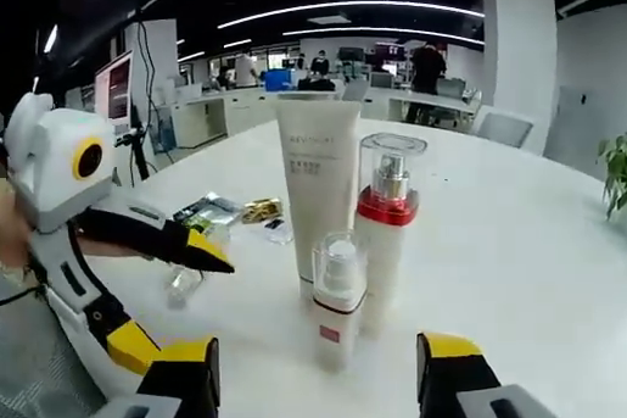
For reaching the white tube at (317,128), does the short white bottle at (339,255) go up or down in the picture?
up

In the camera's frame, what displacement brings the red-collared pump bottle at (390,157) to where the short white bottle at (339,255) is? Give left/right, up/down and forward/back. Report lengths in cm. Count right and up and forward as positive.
[-3.2, -5.7, -1.0]

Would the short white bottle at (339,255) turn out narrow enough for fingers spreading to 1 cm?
nope

